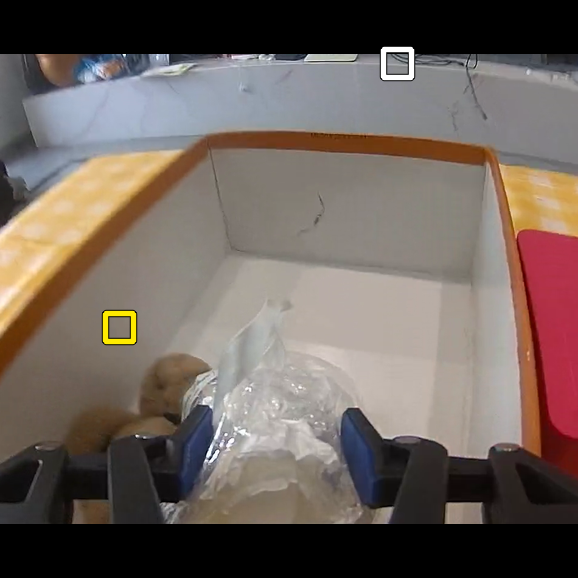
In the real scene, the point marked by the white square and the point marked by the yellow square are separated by 1.47 meters, point to point.
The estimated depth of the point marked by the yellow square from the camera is 0.25 meters.
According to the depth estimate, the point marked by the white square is 1.40 meters from the camera.
